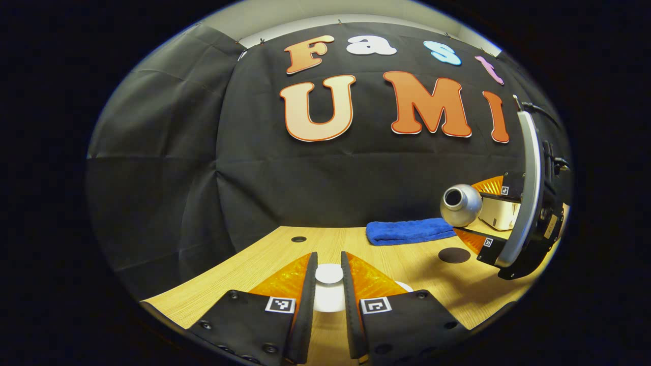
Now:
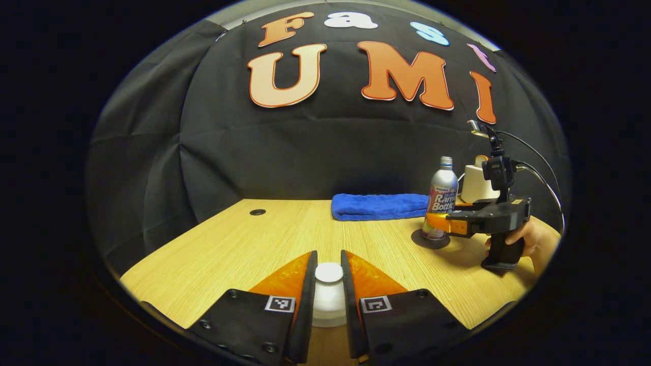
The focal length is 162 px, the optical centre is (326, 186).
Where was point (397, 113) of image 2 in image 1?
[423, 145]
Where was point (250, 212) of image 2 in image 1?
[291, 239]
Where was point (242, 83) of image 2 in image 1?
[276, 113]
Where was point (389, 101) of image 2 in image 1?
[416, 134]
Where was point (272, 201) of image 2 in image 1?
[310, 228]
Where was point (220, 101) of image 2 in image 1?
[256, 131]
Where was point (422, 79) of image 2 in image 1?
[443, 109]
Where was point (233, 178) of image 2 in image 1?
[272, 207]
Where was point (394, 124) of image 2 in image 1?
[420, 156]
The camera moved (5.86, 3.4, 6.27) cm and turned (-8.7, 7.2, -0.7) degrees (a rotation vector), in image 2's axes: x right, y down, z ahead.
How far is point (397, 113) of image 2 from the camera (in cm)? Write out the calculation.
Same point in image 1: (423, 145)
Lens distortion: too large to triangulate
Depth ≈ 47.0 cm
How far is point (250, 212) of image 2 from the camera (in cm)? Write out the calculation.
Same point in image 1: (291, 239)
Lens distortion: too large to triangulate
Depth ≈ 50.8 cm
